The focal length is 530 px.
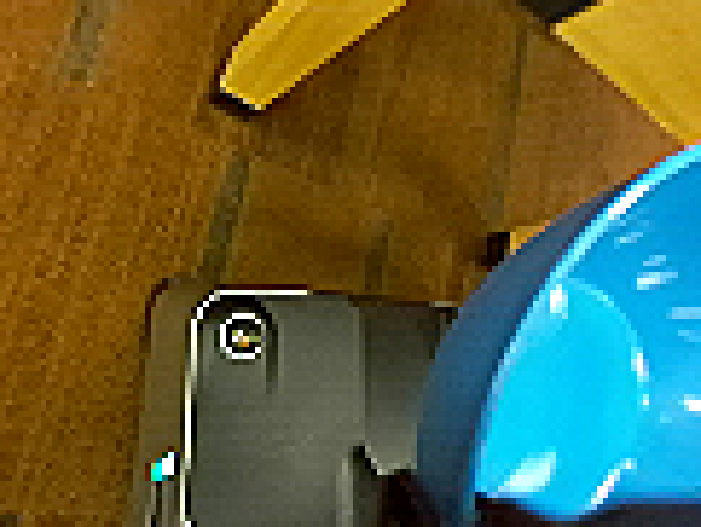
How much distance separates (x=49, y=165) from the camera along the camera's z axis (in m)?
0.762

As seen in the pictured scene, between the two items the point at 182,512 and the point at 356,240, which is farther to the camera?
the point at 356,240

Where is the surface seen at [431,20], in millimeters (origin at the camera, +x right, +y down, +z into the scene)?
(181, -547, 1192)

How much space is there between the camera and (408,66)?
114.4 cm

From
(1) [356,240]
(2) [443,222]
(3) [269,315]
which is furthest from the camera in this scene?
(2) [443,222]

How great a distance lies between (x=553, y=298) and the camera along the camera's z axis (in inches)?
7.31

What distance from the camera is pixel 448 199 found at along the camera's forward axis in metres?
1.166

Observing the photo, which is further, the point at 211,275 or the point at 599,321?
the point at 211,275

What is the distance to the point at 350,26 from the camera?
25.16 inches

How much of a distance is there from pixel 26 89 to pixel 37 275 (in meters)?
0.275

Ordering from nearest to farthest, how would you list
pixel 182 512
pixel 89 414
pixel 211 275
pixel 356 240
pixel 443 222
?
pixel 182 512
pixel 89 414
pixel 211 275
pixel 356 240
pixel 443 222

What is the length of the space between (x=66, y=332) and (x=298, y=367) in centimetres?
37.4

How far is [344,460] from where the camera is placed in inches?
24.71

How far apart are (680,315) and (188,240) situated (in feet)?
2.527

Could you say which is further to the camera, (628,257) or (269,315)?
(269,315)

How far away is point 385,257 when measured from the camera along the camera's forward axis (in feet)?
3.486

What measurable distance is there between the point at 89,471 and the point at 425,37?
3.493ft

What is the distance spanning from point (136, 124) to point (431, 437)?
82.4 cm

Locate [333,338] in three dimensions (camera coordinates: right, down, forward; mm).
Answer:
(-22, 95, 659)

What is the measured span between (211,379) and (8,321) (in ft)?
1.189

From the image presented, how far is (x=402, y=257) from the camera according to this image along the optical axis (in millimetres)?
1087

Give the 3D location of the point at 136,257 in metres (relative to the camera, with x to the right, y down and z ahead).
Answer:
(-0.336, -0.009, 0.811)

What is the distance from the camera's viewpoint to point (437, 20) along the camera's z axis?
120.3 cm
